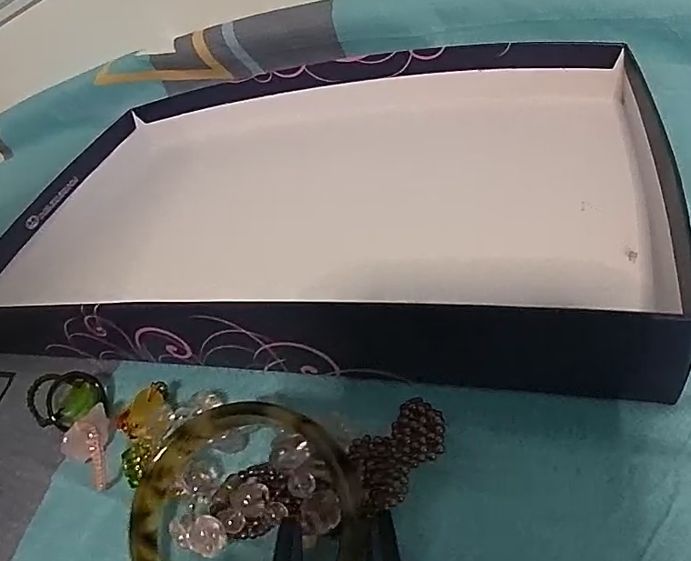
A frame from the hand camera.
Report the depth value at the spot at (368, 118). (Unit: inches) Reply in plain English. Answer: From the viewpoint of this photo, the spot at (368, 118) is 11.3 in away.
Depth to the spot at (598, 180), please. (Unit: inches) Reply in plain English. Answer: The spot at (598, 180) is at a depth of 8.0 in.
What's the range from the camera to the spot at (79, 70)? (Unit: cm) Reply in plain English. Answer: The spot at (79, 70) sits 48.9 cm from the camera.
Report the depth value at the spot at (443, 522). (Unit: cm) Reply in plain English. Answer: The camera sees the spot at (443, 522) at a depth of 12.0 cm.
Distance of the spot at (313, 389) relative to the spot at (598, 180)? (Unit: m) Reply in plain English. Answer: Going straight from the spot at (598, 180) to the spot at (313, 389) covers 0.138 m.
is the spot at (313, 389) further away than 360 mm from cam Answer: No.
